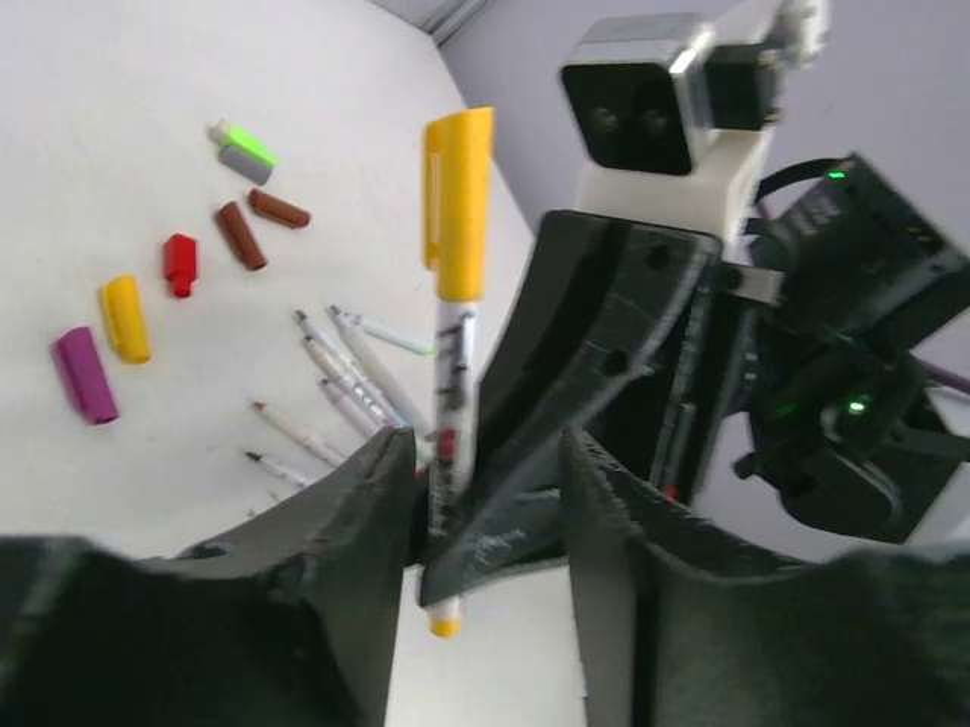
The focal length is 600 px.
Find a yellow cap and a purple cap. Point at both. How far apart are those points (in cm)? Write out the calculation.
Yellow cap: pixel (459, 137), depth ≈ 12.5 cm
Purple cap: pixel (79, 362), depth ≈ 24.5 cm
Gap in the image plane ≈ 17.0 cm
Depth gap = 24.5 - 12.5 = 12.0 cm
Distance = √(gap in the image plane² + depth gap²) = √(17.0² + 12.0²) = 20.8 cm
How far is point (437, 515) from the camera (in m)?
0.16
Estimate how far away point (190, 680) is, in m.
0.04
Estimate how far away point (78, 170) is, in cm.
29.2
